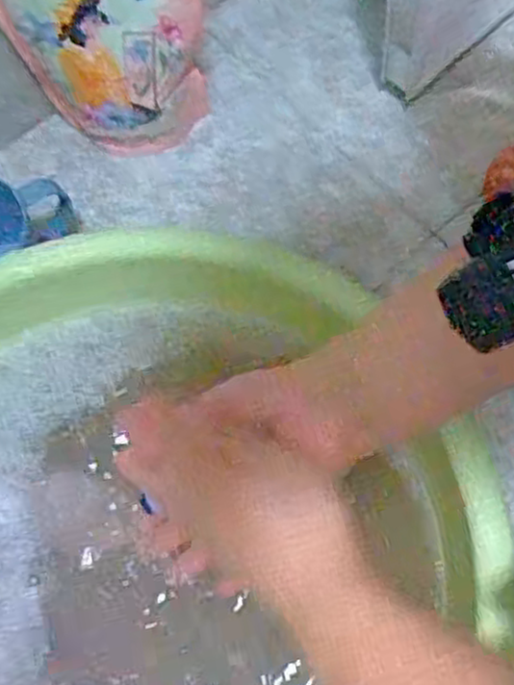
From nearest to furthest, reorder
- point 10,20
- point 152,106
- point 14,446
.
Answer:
1. point 14,446
2. point 10,20
3. point 152,106

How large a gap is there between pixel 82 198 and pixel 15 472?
228 mm

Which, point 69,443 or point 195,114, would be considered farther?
point 195,114

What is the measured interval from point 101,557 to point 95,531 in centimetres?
1.4

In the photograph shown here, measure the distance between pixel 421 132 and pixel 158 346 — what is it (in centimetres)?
28.4

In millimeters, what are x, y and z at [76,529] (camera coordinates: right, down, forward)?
(-95, 100, 415)

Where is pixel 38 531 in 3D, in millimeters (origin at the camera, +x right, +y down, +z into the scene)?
(-115, 100, 416)

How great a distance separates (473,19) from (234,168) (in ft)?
0.720

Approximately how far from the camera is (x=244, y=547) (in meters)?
0.397

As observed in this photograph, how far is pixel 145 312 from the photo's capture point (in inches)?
17.76

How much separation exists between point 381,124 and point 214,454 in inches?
12.15

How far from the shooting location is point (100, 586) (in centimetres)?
40.1

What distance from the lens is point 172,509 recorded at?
1.355 ft

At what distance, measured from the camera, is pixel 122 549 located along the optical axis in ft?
1.337

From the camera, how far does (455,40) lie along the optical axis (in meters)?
0.560

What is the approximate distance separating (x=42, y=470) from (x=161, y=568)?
8.7 centimetres

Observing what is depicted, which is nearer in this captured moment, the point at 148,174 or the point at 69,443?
the point at 69,443

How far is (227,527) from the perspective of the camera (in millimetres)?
404

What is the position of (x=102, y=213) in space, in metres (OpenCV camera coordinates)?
(-0.115, -0.099, 0.570)

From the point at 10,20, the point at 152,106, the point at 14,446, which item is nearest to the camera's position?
the point at 14,446

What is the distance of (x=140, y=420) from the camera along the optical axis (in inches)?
17.18

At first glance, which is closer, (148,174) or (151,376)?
(151,376)

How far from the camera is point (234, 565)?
394mm
